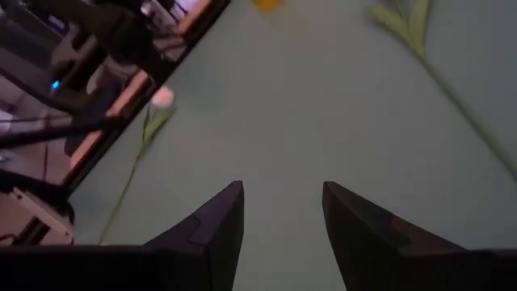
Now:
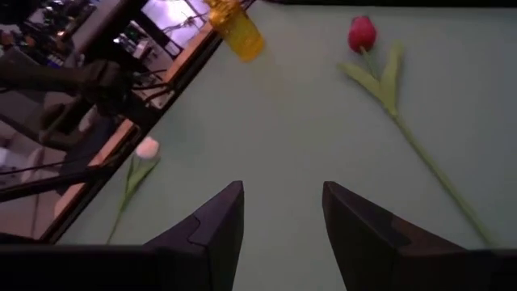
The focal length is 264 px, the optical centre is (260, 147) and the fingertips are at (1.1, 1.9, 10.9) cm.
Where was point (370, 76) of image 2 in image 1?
[398, 16]
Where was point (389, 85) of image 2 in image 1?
[418, 24]
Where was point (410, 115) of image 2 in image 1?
[439, 53]
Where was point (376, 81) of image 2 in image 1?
[404, 22]
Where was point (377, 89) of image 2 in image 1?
[405, 30]
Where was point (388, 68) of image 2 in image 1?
[418, 5]
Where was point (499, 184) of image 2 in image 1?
out of view
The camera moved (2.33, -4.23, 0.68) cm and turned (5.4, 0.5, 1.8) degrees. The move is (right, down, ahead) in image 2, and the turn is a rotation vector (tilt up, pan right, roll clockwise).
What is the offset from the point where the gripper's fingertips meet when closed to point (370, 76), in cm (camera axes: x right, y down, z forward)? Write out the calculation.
Match in image 1: (398, 16)
Lens distortion: small
With the camera's turn undone = (398, 16) rotated by (-5.4, -0.5, -1.8) degrees = (386, 42)
Shift in y = 42 − 76 = -34 px
Pixels from centre = 42 − 147 = -105 px
Depth = (focal length × move down − pixels from centre × move ahead) / shift = (264 × (-4.23) − (-105) × 0.68) / (-34) = (-1116.72 − (-71.4)) / (-34) = -1045.32 / (-34) = 30.7 cm
Right of the camera = (x − centre x) × depth / focal length = (370 − 260) × 30.7 / 264 = 12.8 cm
Down from the camera = (y − centre y) × depth / focal length = (76 − 147) × 30.7 / 264 = -8.3 cm
Offset = (right, down, depth) − fingertips = (12.8, -8.3, 30.7) − (1.1, 1.9, 10.9) = (11.7, -10.2, 19.8) cm
If I closed now, would that point be between the fingertips? no
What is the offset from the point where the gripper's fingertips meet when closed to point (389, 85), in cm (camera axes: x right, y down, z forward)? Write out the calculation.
Match in image 1: (418, 24)
Lens distortion: small
With the camera's turn undone = (418, 24) rotated by (-5.4, -0.5, -1.8) degrees = (405, 49)
Shift in y = 49 − 85 = -36 px
Pixels from centre = 49 − 147 = -98 px
Depth = (focal length × move down − pixels from centre × move ahead) / shift = (264 × (-4.23) − (-98) × 0.68) / (-36) = (-1116.72 − (-66.64)) / (-36) = -1050.08 / (-36) = 29.2 cm
Right of the camera = (x − centre x) × depth / focal length = (389 − 260) × 29.2 / 264 = 14.3 cm
Down from the camera = (y − centre y) × depth / focal length = (85 − 147) × 29.2 / 264 = -6.9 cm
Offset = (right, down, depth) − fingertips = (14.3, -6.9, 29.2) − (1.1, 1.9, 10.9) = (13.2, -8.8, 18.3) cm
If I closed now, would that point be between the fingertips? no
